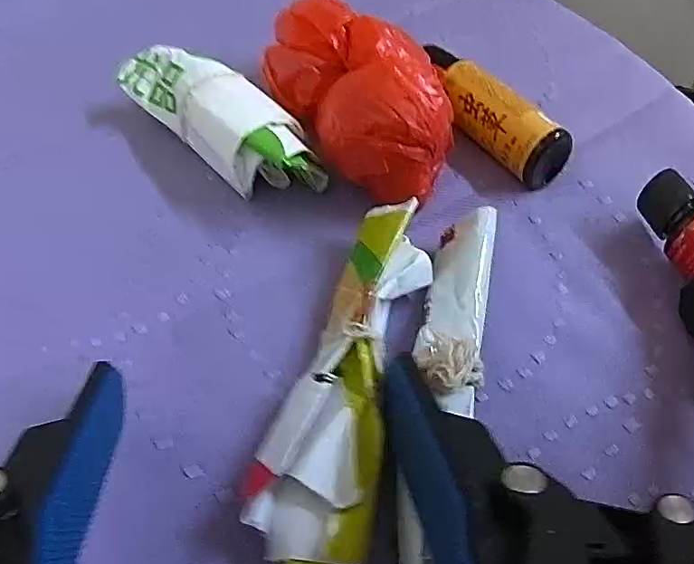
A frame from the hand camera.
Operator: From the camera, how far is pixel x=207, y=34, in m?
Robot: 0.229 m
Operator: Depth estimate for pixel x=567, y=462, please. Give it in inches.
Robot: 5.0 in
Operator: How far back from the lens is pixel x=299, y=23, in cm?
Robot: 17.1 cm
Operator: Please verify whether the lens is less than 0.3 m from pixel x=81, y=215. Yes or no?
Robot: yes
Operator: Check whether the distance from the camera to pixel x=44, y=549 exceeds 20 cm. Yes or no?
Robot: no
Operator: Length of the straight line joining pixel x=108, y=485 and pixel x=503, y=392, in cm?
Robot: 9.8 cm
